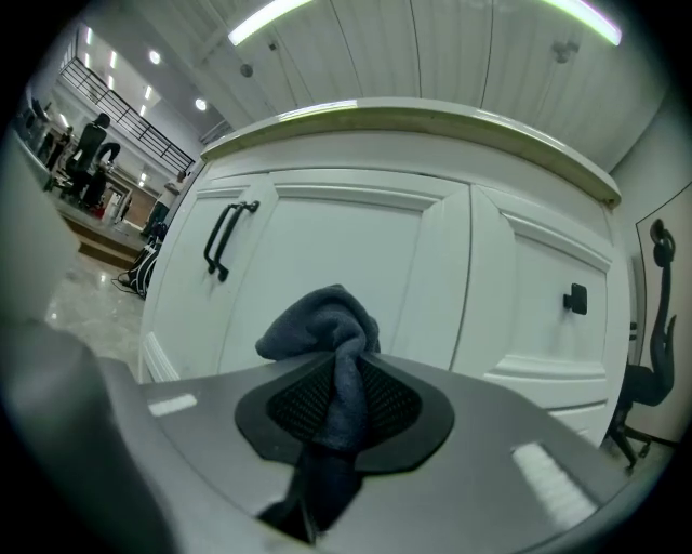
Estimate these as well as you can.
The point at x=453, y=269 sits 0.129 m from the camera.
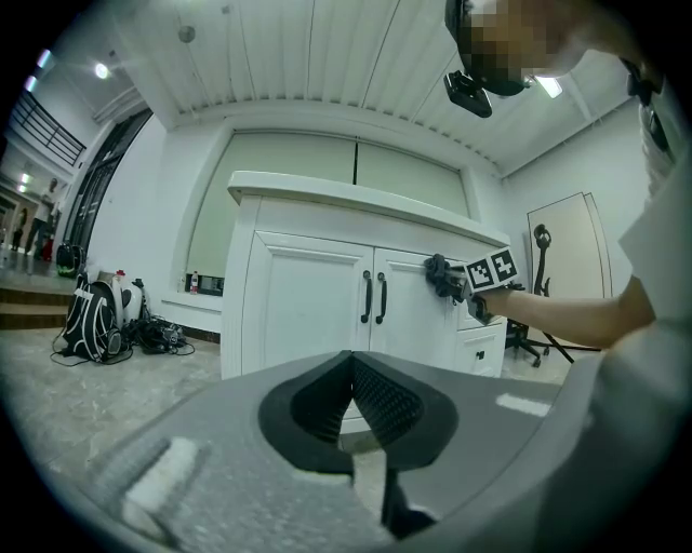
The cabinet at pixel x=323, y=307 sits 0.352 m from the camera.
